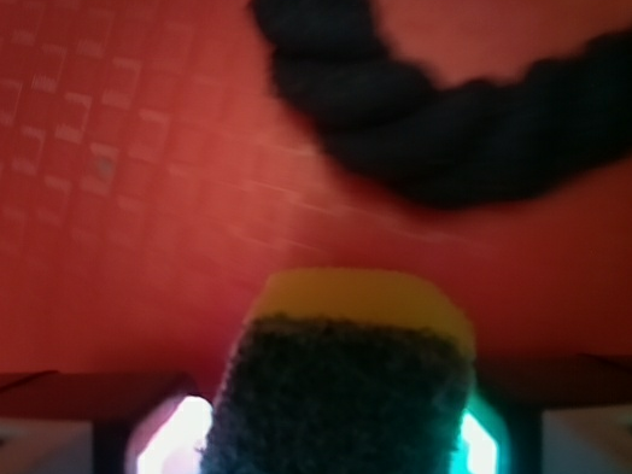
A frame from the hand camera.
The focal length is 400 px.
Distance of the point at <531, 337> from the lens in millimeters? Digits only. 81
Guess how far the point at <411, 256> is from the lens. (Unit: millimeters) Digits only. 83
From this vantage point, how far off is the point at <19, 273> in millimeters? Digits only. 92
